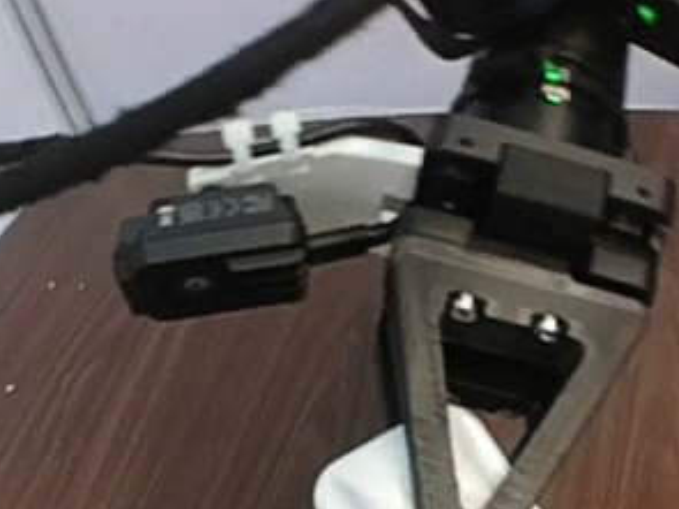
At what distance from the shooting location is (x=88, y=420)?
0.490 m

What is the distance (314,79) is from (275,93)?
0.046 metres

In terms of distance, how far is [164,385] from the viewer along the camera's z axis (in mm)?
493

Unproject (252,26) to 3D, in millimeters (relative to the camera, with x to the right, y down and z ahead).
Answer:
(-90, -224, 745)

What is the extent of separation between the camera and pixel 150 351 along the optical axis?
20.65 inches

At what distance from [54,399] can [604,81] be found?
1.427ft

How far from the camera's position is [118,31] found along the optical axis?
2.626ft

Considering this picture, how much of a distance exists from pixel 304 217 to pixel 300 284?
0.019 metres

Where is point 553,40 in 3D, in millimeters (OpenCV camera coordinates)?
(63, -66, 225)

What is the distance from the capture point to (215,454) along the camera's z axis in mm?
437

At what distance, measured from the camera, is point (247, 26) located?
0.747 meters

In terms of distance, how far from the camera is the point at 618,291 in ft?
0.594

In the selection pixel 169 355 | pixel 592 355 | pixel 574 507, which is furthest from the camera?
pixel 169 355

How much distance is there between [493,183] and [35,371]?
0.462 meters

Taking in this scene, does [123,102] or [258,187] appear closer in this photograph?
[258,187]

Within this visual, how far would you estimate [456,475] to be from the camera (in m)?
0.176

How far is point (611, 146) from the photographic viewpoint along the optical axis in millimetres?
215

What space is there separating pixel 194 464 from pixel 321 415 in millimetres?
80

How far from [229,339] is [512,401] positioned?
0.332 meters

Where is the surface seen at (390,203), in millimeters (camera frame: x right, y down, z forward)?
(14, -14, 218)

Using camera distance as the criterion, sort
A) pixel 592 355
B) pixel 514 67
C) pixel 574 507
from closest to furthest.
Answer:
pixel 592 355, pixel 514 67, pixel 574 507

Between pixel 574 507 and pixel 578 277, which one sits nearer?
pixel 578 277

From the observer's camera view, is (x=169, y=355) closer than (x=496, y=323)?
No
